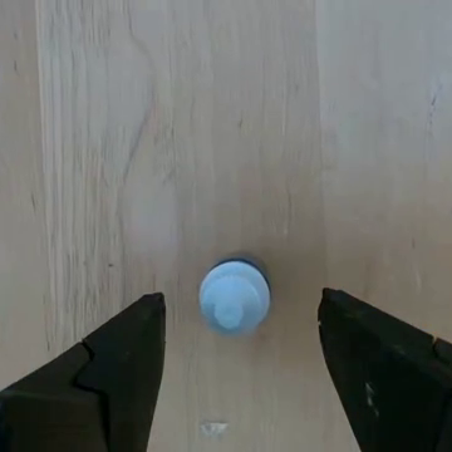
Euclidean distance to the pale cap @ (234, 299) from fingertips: 2.1 cm
